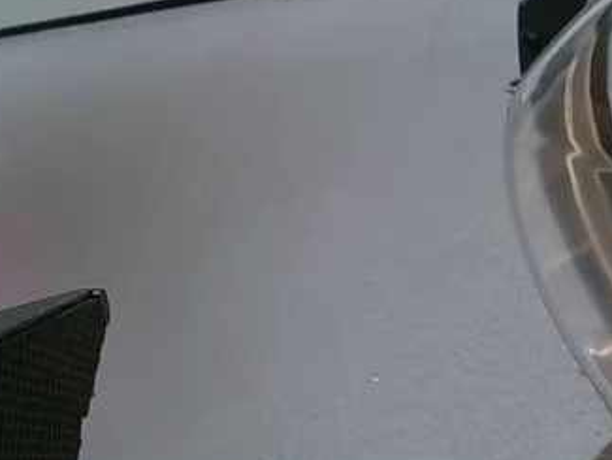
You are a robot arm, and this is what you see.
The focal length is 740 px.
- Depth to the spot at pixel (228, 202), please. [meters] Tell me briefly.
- The spot at pixel (228, 202) sits 1.202 m from the camera.
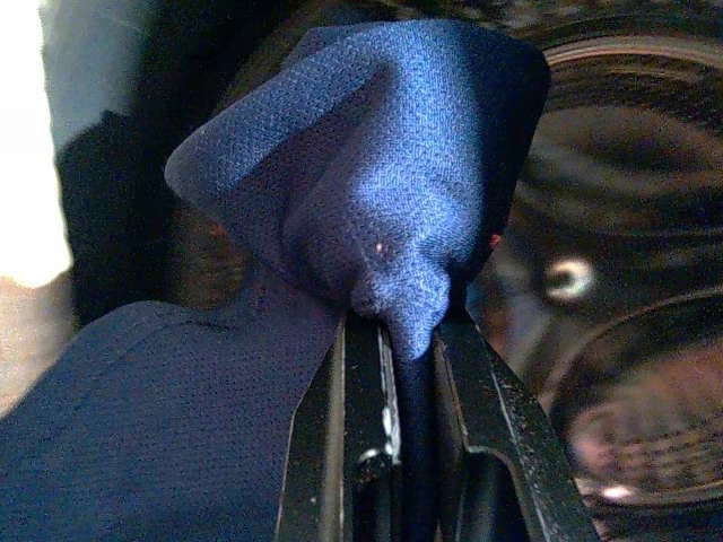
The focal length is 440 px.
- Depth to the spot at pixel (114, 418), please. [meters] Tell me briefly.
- The spot at pixel (114, 418) sits 0.137 m from the camera.
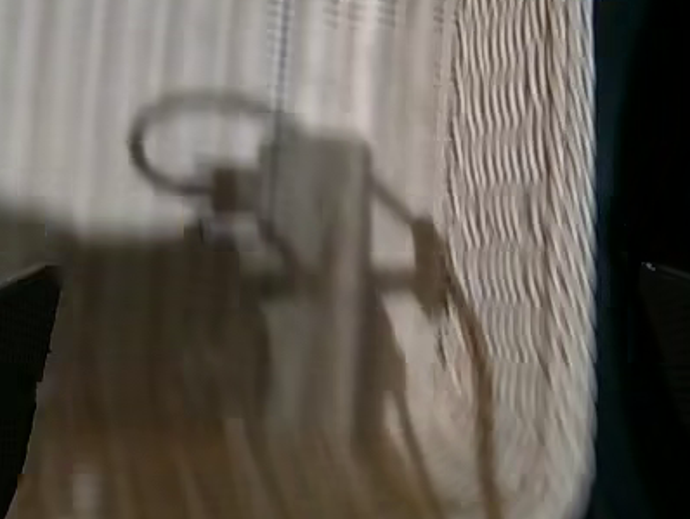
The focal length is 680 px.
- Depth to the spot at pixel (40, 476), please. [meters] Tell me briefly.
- The spot at pixel (40, 476) sits 0.223 m from the camera.
